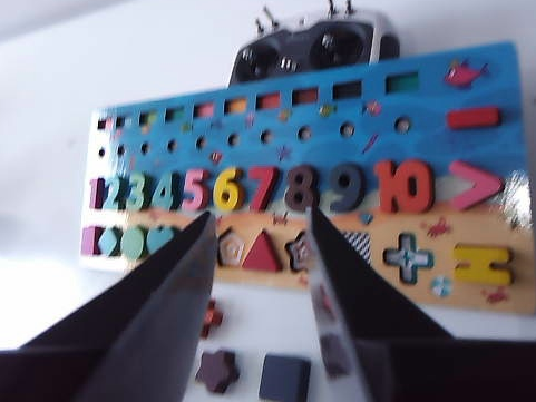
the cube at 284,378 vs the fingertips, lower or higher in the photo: Lower
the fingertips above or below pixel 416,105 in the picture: Below
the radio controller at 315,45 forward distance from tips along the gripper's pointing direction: 0.332 metres
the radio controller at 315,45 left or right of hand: Right
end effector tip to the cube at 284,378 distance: 0.260 metres
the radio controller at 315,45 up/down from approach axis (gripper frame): Down 0.037 metres
